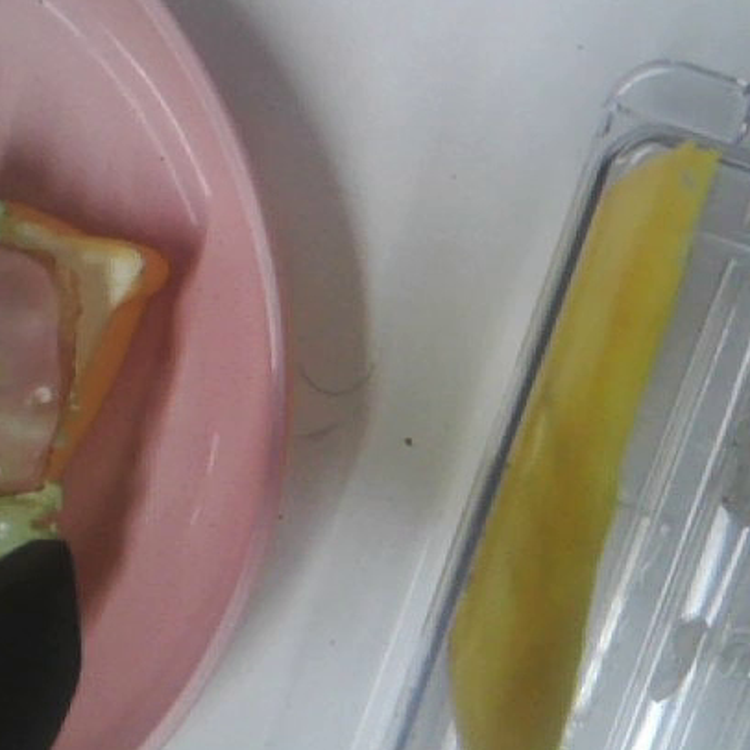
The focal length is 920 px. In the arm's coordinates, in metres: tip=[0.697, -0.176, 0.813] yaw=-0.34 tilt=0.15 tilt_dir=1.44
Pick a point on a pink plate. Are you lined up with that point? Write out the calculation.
Pink plate: pixel (47, 78)
Going straight down, the gripper lands at: (430, 453)
Gap right in the picture: about -0.074 m
Gap up in the picture: about 0.072 m
Picture right, in the arm's axes = (cos(yaw), sin(yaw)) = (cos(-0.34), sin(-0.34)) = (0.943, -0.333)
Picture up, in the arm's axes = (-sin(yaw), cos(yaw)) = (0.333, 0.943)
Move = gap right * picture right + gap up * picture up = -0.074 * (0.943, -0.333) + 0.072 * (0.333, 0.943) = (-0.046, 0.093) m
Goal = tip + move = (0.697, -0.176) + (-0.046, 0.093) = (0.651, -0.083) m
Length of the move = sqrt((-0.046)^2 + 0.093^2) = 0.104 m
Lined up (within 0.02 m)? 0.104 >= 0.02, so no
